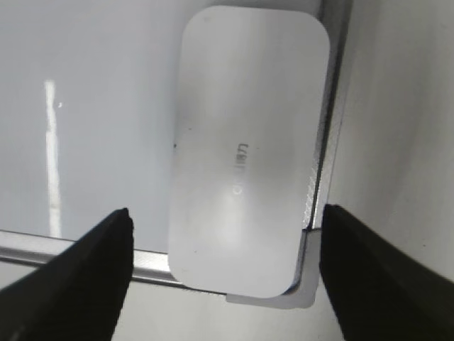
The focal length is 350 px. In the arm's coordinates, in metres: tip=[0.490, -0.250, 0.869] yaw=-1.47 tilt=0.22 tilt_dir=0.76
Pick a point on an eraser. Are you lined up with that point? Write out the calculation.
Eraser: pixel (249, 149)
Where the gripper would land: (237, 185)
Offset right in the image ~ 0.006 m
Offset up in the image ~ 0.018 m
Image right, in the arm's axes = (cos(yaw), sin(yaw)) = (cos(-1.47), sin(-1.47)) = (0.101, -0.995)
Image up, in the arm's axes = (-sin(yaw), cos(yaw)) = (0.995, 0.101)
Move = offset right * image right + offset up * image up = 0.006 * (0.101, -0.995) + 0.018 * (0.995, 0.101) = (0.019, -0.004) m
New position = tip + move = (0.490, -0.250) + (0.019, -0.004) = (0.509, -0.254) m
Distance to move = sqrt(0.019**2 + (-0.004)**2) = 0.019 m
Lined up (within 0.02 m)? 0.019 < 0.02, so yes
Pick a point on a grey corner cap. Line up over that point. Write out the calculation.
Grey corner cap: pixel (306, 291)
Where the gripper would land: (237, 185)
Offset right in the image ~ 0.037 m
Offset up in the image ~ -0.062 m
Image right, in the arm's axes = (cos(yaw), sin(yaw)) = (cos(-1.47), sin(-1.47)) = (0.101, -0.995)
Image up, in the arm's axes = (-sin(yaw), cos(yaw)) = (0.995, 0.101)
Move = offset right * image right + offset up * image up = 0.037 * (0.101, -0.995) + (-0.062) * (0.995, 0.101) = (-0.058, -0.043) m
New position = tip + move = (0.490, -0.250) + (-0.058, -0.043) = (0.432, -0.293) m
Distance to move = sqrt((-0.058)**2 + (-0.043)**2) = 0.072 m
Lined up before the move (within 0.02 m)? 0.072 >= 0.02, so no
